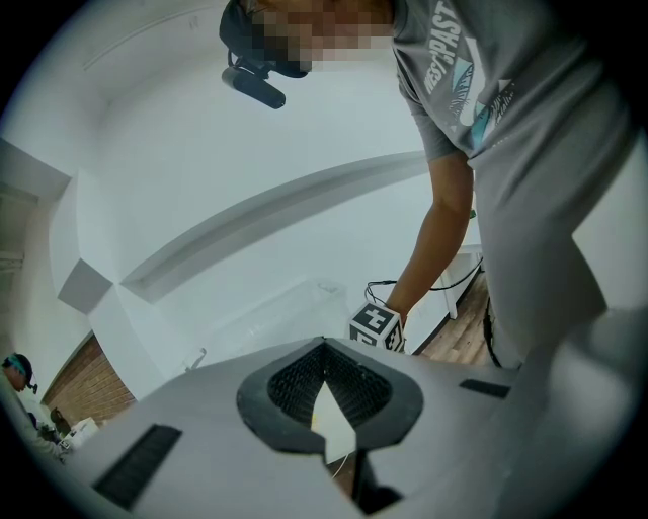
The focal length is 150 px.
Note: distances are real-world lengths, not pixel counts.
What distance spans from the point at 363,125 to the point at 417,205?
0.688 meters

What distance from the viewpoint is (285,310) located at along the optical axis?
0.754 metres

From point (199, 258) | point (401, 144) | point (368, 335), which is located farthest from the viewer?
point (401, 144)

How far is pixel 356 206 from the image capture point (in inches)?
34.38

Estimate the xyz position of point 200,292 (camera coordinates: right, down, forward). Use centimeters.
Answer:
(-61.3, 16.0, 62.7)

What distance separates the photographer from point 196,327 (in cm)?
61.3

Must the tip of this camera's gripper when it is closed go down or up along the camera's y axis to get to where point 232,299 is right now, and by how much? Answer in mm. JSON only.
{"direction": "down", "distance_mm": 142}

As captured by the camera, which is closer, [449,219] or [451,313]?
[449,219]

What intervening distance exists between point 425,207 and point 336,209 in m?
0.787

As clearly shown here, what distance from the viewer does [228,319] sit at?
66.7 centimetres

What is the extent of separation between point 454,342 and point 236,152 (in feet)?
6.132

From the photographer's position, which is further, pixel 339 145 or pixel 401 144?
pixel 401 144

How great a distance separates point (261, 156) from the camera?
0.541 meters

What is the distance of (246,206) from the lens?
0.619 metres

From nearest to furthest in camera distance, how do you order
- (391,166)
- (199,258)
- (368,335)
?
(368,335) → (199,258) → (391,166)

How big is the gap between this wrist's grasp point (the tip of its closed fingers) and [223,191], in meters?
0.659

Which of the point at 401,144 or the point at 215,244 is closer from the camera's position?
the point at 215,244

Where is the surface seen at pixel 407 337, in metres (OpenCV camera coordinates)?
(0.614, 0.574, 0.988)

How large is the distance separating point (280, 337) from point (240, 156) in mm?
872

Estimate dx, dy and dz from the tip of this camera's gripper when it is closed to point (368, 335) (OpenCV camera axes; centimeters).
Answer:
(5.7, 5.9, 10.2)

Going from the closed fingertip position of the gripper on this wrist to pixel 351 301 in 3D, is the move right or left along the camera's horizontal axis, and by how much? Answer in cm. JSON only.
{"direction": "right", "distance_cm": 14.7}

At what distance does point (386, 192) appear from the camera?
37.12 inches

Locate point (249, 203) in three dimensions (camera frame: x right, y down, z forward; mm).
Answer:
(-330, -250, 608)

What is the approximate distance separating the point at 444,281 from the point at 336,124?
1353mm

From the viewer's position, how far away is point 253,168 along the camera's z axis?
1.762ft

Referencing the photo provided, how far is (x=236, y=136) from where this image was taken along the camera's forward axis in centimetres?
48.8

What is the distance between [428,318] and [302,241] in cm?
115.3
